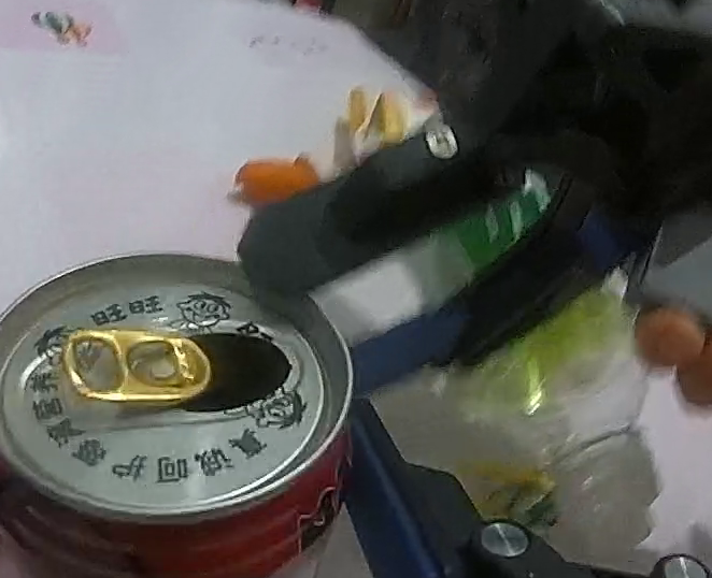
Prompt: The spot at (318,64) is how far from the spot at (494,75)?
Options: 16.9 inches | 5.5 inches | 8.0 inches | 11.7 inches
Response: 16.9 inches

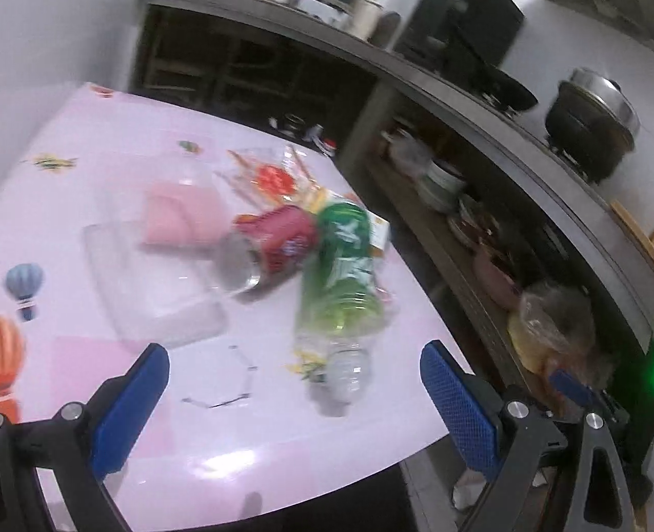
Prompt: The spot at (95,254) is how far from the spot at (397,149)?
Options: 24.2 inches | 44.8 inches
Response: 44.8 inches

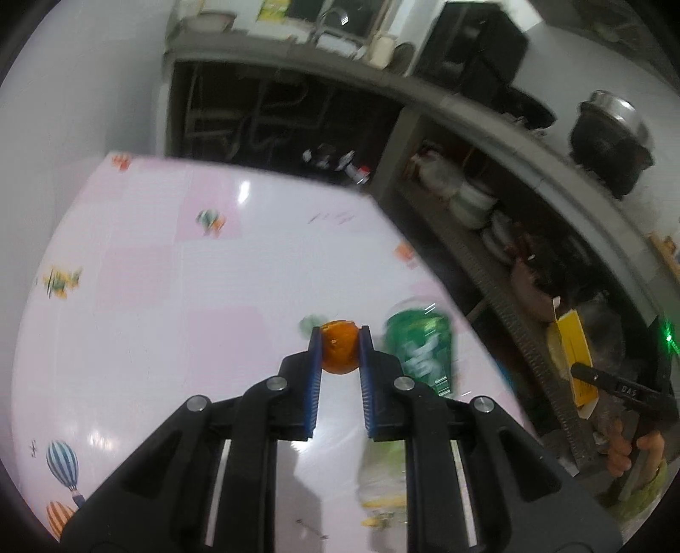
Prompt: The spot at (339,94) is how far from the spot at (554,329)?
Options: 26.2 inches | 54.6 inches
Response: 54.6 inches

